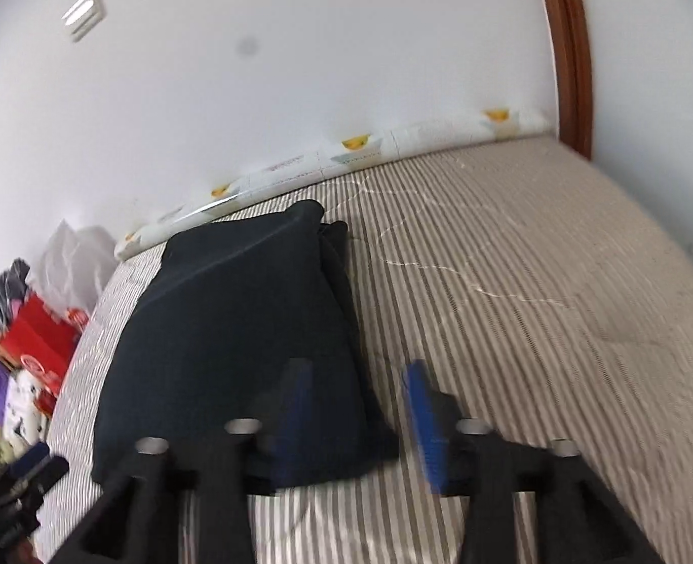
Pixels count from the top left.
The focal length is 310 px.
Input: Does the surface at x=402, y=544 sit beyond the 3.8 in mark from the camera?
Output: yep
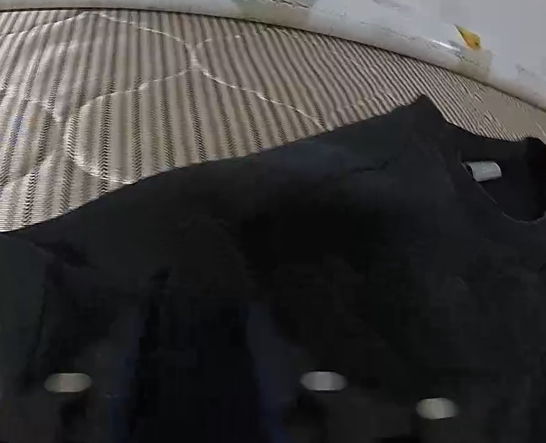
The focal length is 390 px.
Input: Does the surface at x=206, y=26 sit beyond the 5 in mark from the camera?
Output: yep
